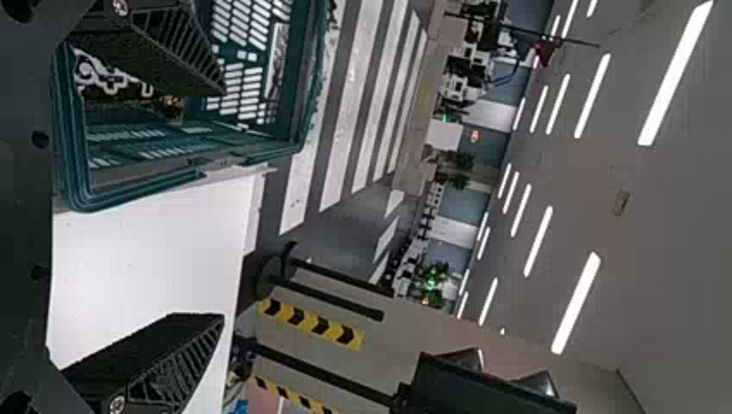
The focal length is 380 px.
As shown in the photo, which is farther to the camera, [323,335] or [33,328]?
[323,335]

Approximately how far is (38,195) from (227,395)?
2.835 meters

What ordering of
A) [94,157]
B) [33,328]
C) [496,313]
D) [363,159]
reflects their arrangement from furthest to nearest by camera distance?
[496,313] > [363,159] > [94,157] > [33,328]

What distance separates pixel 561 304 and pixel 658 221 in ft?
5.830

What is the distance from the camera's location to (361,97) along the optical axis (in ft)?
11.886

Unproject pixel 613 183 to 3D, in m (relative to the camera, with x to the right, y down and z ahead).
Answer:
(2.660, -0.232, 3.995)

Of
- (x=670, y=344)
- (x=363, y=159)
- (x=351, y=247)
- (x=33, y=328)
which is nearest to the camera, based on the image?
(x=33, y=328)

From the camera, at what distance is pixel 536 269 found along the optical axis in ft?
19.231

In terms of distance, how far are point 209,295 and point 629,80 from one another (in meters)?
5.371

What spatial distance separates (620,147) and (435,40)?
3.290m

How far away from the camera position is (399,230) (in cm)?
994.5

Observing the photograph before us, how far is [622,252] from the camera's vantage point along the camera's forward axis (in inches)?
132.45

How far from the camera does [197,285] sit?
2.006ft

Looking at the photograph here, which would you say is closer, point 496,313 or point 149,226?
point 149,226

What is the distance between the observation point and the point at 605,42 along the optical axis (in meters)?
5.785

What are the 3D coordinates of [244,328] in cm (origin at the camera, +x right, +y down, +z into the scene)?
(-85.1, 86.4, 260.6)

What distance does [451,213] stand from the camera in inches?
603.31

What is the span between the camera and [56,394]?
13.5cm

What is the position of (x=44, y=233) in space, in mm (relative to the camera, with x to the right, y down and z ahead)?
(-112, 10, 129)

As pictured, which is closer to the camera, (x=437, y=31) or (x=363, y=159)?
(x=363, y=159)

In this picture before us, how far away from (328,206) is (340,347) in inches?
56.52

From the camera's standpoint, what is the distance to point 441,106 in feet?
31.034

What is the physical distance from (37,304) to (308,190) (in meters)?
2.903
